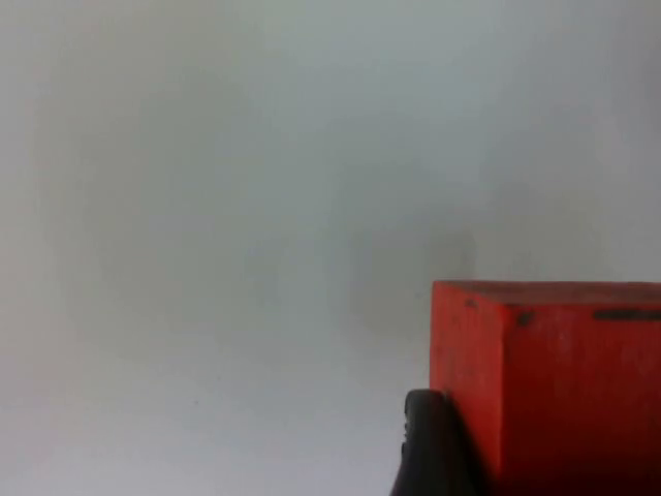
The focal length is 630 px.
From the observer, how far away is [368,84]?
20.2 cm

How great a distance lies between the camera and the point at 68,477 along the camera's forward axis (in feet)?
0.633

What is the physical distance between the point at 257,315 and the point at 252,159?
4.9 cm

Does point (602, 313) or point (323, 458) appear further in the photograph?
point (323, 458)

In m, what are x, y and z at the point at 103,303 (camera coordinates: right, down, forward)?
(-0.071, 0.013, 0.195)

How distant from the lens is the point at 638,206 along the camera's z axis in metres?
0.206

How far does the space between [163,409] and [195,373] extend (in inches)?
0.57

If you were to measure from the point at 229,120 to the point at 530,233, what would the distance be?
10.2cm

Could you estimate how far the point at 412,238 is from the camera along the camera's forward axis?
0.662 ft

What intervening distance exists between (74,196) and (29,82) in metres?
0.038

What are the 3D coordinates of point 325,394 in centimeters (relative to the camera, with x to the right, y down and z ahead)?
(-0.3, 4.2, 19.9)

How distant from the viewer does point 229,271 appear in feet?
0.650

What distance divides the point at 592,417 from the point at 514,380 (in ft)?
0.039

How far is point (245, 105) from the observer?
7.87 inches

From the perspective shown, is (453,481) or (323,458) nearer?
(453,481)

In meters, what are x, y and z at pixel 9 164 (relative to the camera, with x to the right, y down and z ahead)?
(-0.099, -0.029, 0.195)

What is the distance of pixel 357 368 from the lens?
199 millimetres

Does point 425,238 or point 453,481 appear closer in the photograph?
point 453,481

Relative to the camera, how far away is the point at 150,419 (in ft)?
0.640

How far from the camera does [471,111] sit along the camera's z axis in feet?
0.669

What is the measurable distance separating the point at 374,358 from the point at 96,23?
0.135 meters
